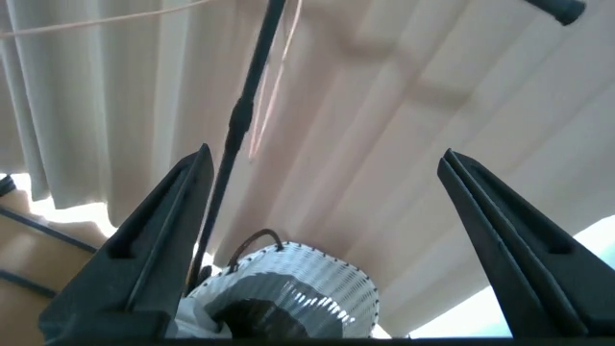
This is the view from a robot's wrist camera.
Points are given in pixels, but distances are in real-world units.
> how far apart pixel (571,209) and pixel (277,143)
65.1 cm
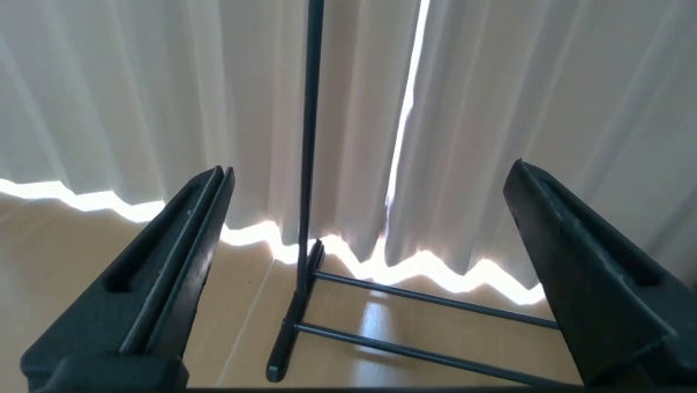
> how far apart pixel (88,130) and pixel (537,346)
133.8 cm
